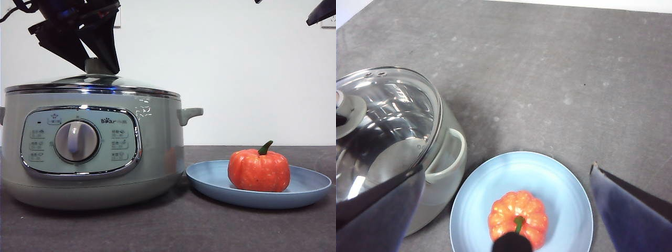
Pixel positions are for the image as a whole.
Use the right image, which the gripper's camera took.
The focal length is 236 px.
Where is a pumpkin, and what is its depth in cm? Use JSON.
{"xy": [517, 210], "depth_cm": 30.5}
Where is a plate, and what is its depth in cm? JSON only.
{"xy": [561, 183], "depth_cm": 36.8}
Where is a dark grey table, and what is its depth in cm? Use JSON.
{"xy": [556, 68], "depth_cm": 52.5}
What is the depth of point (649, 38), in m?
0.54
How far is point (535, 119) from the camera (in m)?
0.45
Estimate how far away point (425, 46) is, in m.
0.65
